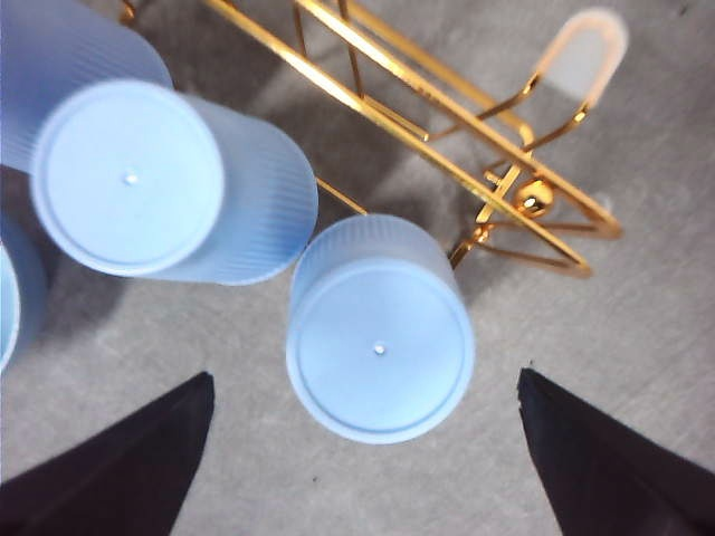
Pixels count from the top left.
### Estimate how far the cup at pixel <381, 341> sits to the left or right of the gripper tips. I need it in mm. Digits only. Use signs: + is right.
4

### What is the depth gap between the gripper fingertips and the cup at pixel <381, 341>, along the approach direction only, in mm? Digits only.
27

